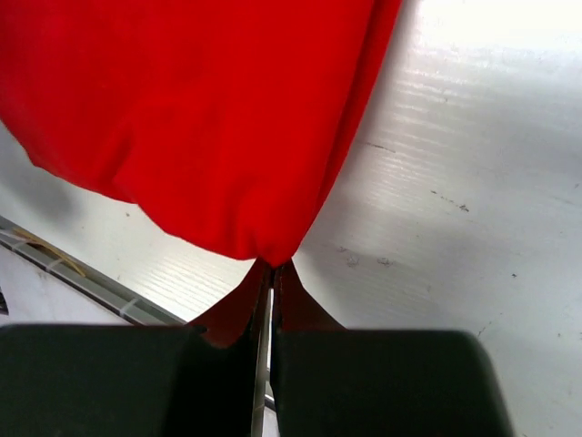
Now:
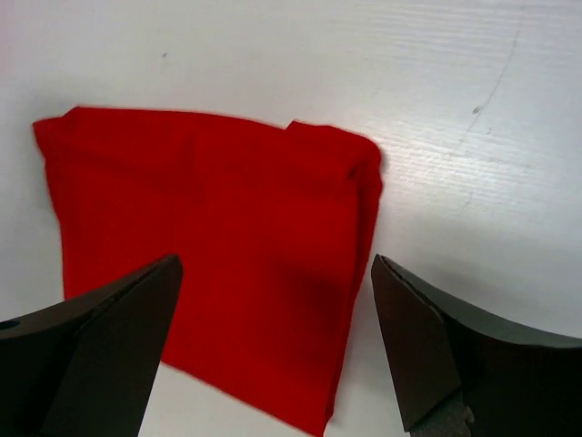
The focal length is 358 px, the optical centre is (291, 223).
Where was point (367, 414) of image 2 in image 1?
out of view
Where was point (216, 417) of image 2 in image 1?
out of view
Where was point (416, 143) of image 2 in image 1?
out of view
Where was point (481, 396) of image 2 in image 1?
on the gripper
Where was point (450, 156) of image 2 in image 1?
out of view
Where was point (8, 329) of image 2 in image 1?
on the gripper
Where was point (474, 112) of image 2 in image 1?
out of view
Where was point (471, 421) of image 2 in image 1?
on the gripper
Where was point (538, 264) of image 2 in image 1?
out of view
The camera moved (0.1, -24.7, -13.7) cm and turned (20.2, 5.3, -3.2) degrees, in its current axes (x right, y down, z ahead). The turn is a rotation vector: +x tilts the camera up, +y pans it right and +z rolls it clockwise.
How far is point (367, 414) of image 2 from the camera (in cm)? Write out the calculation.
Same point in image 1: out of view, so can't triangulate
Estimated depth ≈ 26.1 cm
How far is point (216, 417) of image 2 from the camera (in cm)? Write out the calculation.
Same point in image 1: out of view, so can't triangulate
Estimated depth ≈ 31.6 cm
